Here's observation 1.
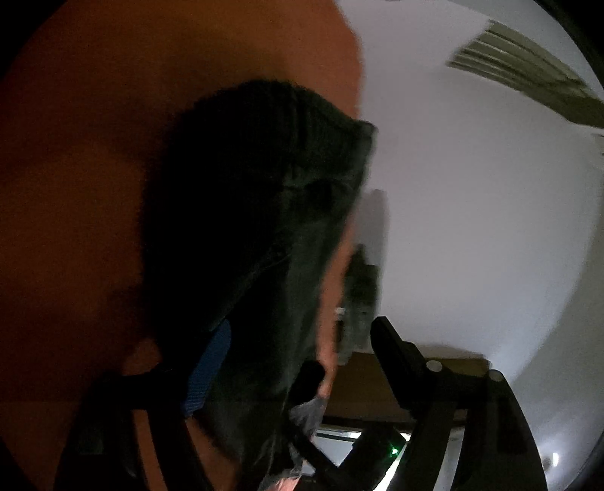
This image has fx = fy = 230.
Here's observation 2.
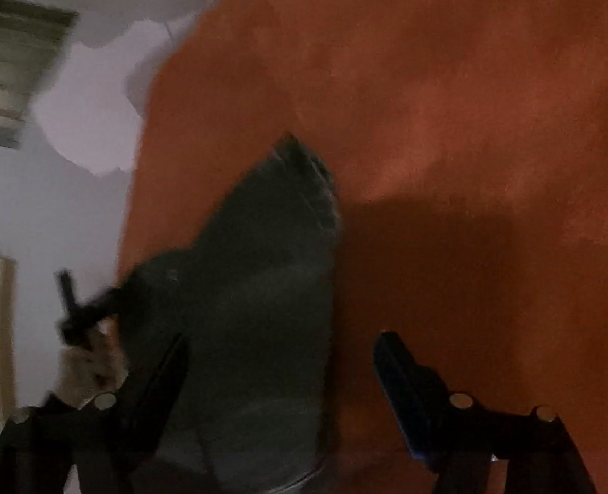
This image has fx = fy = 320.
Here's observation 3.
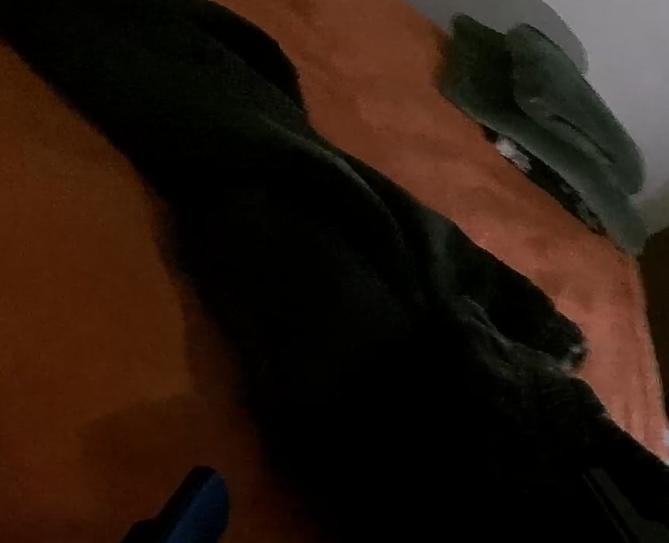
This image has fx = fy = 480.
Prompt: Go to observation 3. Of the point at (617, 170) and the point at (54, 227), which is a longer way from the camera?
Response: The point at (617, 170), I'd say.

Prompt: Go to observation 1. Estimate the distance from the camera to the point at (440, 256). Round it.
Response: I'd say 98 cm.

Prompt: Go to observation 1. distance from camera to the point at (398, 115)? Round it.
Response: 75 cm, roughly.

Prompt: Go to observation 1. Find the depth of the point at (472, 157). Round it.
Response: I'd estimate 71 cm.

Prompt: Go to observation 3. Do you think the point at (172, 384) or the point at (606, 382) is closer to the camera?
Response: The closer one is the point at (172, 384).

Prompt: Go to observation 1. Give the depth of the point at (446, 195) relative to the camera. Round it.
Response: It's roughly 84 cm from the lens.

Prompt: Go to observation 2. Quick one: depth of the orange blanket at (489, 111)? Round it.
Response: The depth is 12 cm.

